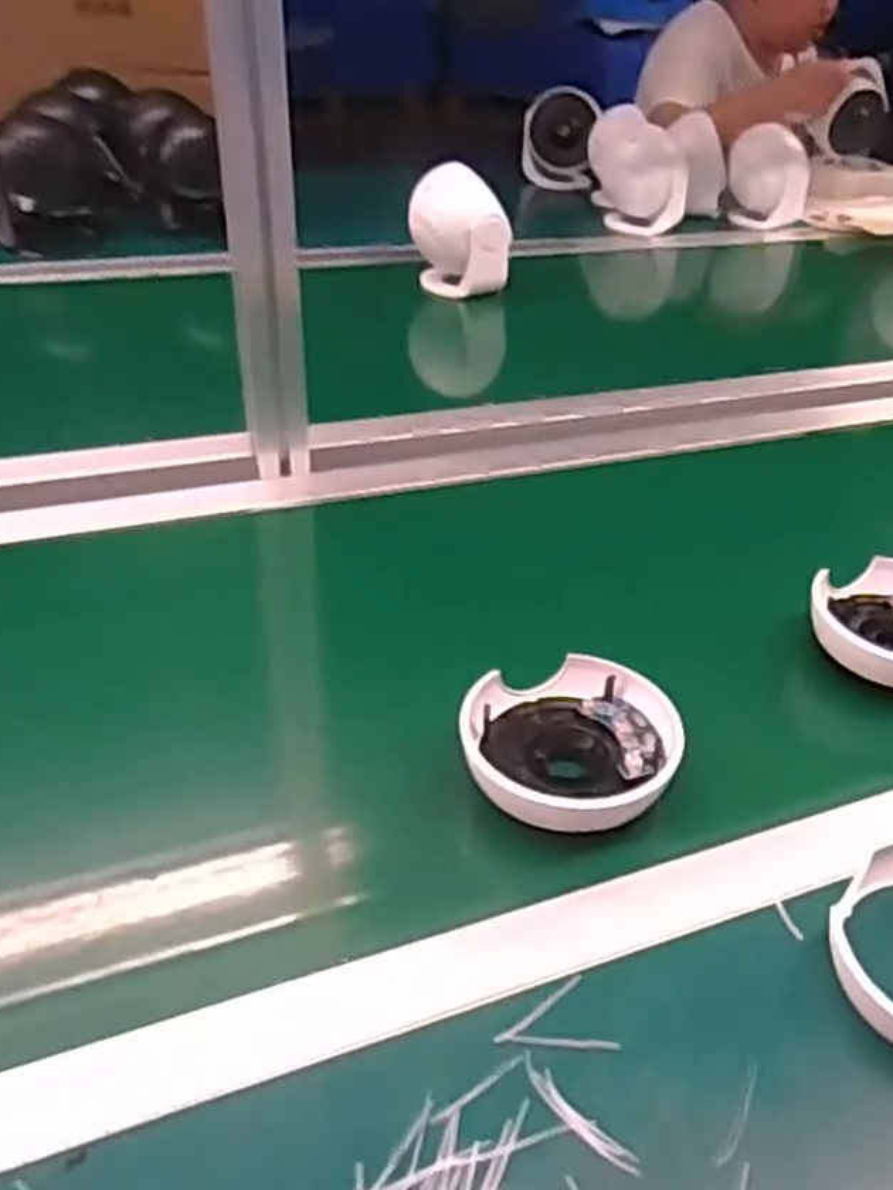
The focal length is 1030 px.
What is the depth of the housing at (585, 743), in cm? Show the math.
Edges: (460, 743), (685, 743)
Real size ≈ 12.2 cm
Size in pixels = 685 - 460 = 225 px
Distance from the camera = focal length * real size / size in pixels = 1030 * 12.2 / 225 = 55.8 cm
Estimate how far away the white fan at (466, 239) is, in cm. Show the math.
Edges: (457, 161), (458, 300)
Real size ≈ 15.5 cm
Size in pixels = sqrt((458 - 457)^2 + (300 - 161)^2) = 139 px
Distance from the camera = focal length * real size / size in pixels = 1030 * 15.5 / 139 = 114.9 cm
